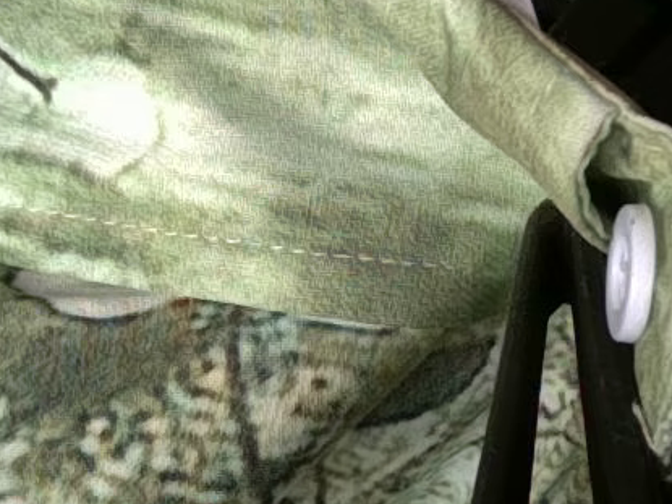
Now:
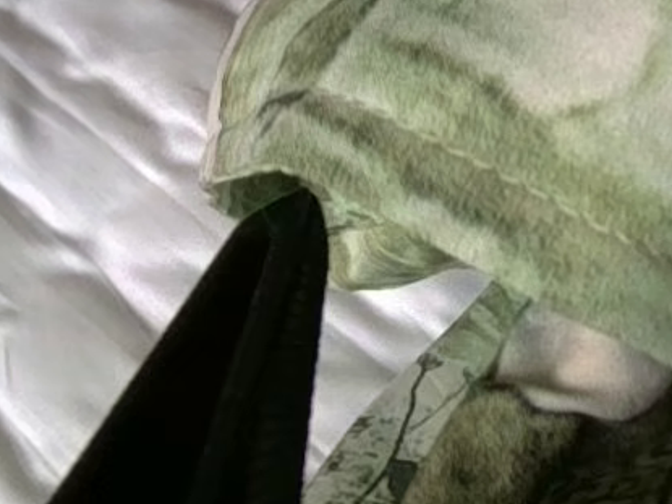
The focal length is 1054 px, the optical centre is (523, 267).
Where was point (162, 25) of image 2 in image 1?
out of view
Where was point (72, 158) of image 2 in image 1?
out of view
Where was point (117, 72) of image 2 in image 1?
out of view
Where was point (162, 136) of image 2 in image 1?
out of view
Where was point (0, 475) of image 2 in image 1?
out of view
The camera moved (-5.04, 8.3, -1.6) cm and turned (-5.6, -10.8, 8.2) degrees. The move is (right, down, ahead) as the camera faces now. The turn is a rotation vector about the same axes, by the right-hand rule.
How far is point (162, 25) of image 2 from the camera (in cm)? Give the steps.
In image 1: out of view, so can't triangulate
Depth ≈ 46.9 cm
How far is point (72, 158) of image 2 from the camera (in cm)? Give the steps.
In image 1: out of view, so can't triangulate
Depth ≈ 44.1 cm
